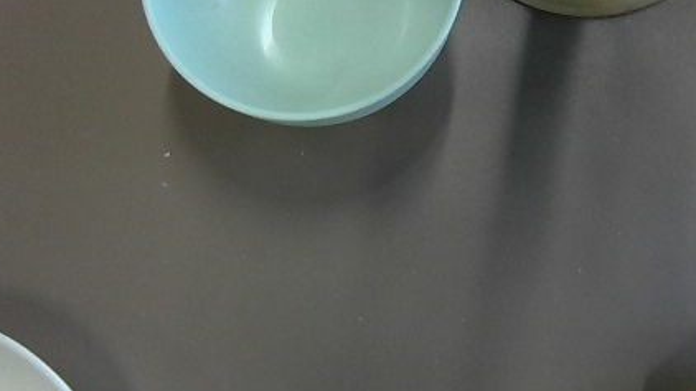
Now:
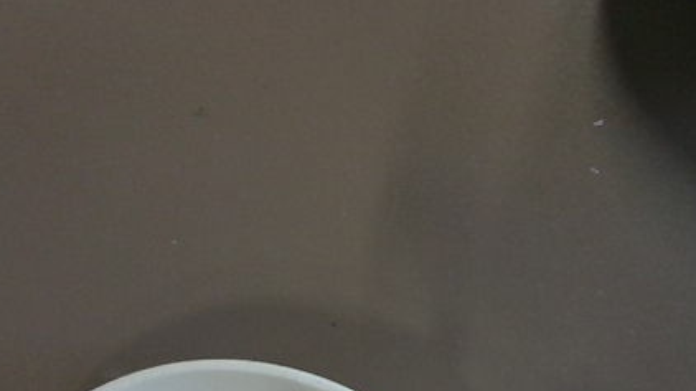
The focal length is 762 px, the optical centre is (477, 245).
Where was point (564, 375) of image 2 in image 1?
[143, 317]
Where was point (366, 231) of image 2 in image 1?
[12, 231]
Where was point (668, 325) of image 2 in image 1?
[209, 280]
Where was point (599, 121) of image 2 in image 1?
[167, 153]
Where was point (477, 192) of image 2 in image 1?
[88, 202]
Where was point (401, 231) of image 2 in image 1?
[36, 230]
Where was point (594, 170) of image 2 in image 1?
[164, 185]
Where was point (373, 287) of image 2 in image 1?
[15, 268]
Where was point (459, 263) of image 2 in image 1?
[75, 248]
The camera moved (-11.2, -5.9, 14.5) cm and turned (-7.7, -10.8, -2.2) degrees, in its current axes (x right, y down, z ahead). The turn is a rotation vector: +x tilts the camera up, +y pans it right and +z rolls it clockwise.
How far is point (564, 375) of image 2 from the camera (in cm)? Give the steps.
Same point in image 1: (143, 317)
Lens distortion: small
Without the rotation = (143, 317) rotated by (7.7, 10.8, 2.2) degrees = (303, 203)
Parallax in x = 303 − 564 = -261 px
Pixels from centre = 303 − 477 = -174 px
Depth = (focal length × move right − pixels from centre × move ahead) / parallax = (762 × (-11.2) − (-174) × 14.5) / (-261) = (-8534.4 − (-2523)) / (-261) = -6011.4 / (-261) = 23.0 cm
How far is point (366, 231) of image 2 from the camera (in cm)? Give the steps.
Same point in image 1: (12, 231)
Lens distortion: small
Without the rotation = (12, 231) rotated by (7.7, 10.8, 2.2) degrees = (189, 119)
Parallax in x = 189 − 366 = -177 px
Pixels from centre = 189 − 477 = -288 px
Depth = (focal length × move right − pixels from centre × move ahead) / parallax = (762 × (-11.2) − (-288) × 14.5) / (-177) = (-8534.4 − (-4176)) / (-177) = -4358.4 / (-177) = 24.6 cm
